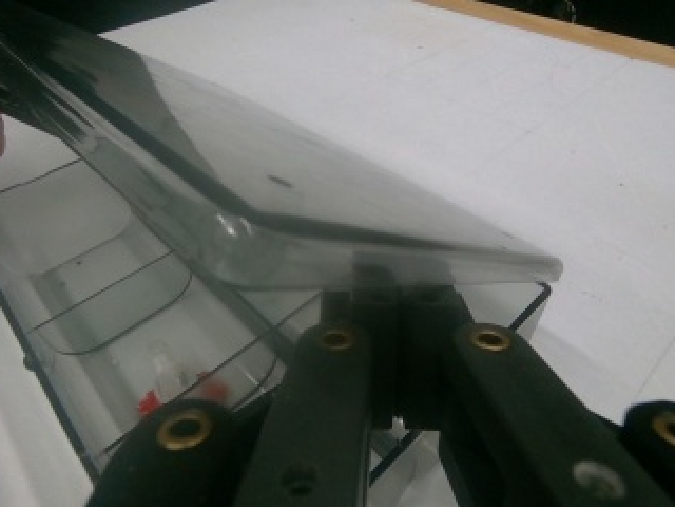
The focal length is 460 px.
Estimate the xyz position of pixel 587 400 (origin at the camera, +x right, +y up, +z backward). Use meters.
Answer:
(0.086, -0.050, -0.154)

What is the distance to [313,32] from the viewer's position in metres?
0.419

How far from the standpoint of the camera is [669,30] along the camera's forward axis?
1.303m

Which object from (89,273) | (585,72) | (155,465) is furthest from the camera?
(585,72)

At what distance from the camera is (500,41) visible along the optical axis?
38.6 cm

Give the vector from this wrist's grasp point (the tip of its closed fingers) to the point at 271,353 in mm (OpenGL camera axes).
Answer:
(-37, -31, -62)

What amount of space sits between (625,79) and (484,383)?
1.169 feet

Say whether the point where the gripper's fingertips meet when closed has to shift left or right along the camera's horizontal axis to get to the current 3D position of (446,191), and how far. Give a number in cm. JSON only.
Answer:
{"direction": "right", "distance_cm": 4.6}

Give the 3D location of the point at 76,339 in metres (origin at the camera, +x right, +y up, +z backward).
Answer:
(-0.104, -0.034, -0.185)

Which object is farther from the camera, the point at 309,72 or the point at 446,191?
the point at 309,72

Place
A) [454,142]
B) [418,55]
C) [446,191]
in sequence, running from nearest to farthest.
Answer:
1. [446,191]
2. [454,142]
3. [418,55]

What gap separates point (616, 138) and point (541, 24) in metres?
0.247

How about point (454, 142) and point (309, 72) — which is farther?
point (309, 72)

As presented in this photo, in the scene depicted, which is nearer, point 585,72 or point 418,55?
point 585,72

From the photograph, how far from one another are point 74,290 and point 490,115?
25.9cm

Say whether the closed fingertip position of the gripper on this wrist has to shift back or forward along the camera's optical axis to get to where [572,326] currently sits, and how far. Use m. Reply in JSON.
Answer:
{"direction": "forward", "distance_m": 0.064}

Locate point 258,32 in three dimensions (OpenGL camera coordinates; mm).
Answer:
(-73, 204, -425)

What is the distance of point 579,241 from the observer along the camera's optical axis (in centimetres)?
20.9

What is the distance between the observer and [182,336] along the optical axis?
0.598 feet

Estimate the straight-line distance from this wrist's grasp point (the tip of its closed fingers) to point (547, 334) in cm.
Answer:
9.6

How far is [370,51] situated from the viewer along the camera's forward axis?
1.252ft

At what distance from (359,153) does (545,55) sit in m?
0.203

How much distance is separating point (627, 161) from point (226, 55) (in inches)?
12.36

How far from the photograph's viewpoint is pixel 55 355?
18.0 cm

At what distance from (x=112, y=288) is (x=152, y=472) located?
17.0 cm

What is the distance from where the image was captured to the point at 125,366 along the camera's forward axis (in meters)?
0.174

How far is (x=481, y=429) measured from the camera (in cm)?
6.0
